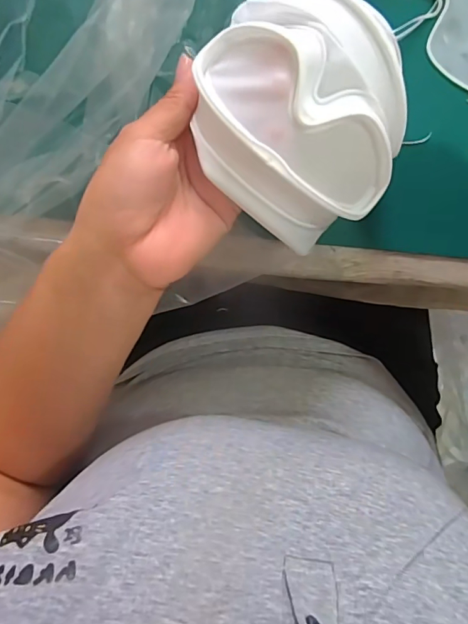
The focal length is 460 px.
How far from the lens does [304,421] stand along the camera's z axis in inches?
12.34

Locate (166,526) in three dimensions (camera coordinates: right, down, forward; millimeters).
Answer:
(-29, 93, 211)

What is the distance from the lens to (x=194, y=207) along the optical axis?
248 millimetres

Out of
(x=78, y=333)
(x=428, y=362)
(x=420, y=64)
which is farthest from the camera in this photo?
(x=428, y=362)

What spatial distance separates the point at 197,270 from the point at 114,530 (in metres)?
0.156

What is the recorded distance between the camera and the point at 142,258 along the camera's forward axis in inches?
9.04

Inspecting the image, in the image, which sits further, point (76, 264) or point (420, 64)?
point (420, 64)

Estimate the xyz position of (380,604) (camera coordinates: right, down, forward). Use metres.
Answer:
(0.060, 0.118, 0.193)

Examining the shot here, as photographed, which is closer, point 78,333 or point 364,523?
point 364,523

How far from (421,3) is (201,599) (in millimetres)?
348

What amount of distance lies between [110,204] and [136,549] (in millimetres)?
152

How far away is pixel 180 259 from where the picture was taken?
0.239 meters

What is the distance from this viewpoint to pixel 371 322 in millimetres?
515

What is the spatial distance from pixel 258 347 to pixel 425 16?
0.265 m

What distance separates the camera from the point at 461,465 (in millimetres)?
813

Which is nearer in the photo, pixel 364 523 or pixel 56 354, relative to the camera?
pixel 364 523

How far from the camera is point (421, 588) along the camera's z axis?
0.673 feet

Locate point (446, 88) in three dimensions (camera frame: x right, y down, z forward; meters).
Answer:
(0.138, -0.146, 0.280)

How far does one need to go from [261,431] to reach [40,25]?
259mm

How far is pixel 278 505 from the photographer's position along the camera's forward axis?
0.736ft

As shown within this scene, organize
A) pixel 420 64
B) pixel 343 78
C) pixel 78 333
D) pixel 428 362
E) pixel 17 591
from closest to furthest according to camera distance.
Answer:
pixel 17 591 → pixel 343 78 → pixel 78 333 → pixel 420 64 → pixel 428 362

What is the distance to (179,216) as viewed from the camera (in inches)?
9.42

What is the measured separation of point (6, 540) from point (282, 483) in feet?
0.401
